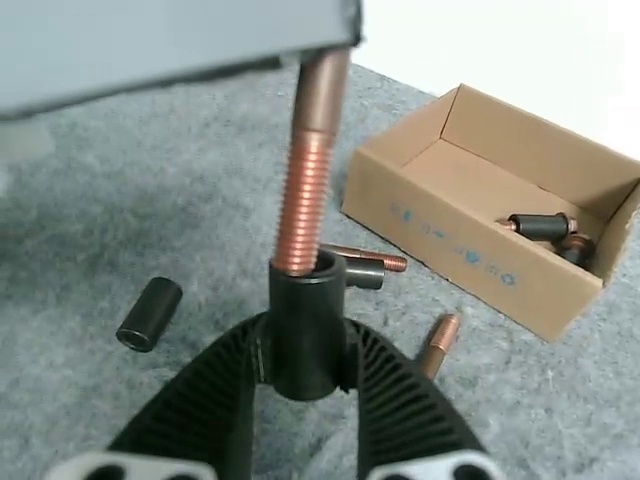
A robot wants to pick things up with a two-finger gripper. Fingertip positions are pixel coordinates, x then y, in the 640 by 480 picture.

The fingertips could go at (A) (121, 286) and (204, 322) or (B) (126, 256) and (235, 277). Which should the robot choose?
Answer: A

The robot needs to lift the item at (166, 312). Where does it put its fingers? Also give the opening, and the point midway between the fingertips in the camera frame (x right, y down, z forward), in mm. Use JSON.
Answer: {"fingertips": [[115, 307], [191, 326]], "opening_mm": 40, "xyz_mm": [-88, 38, 225]}

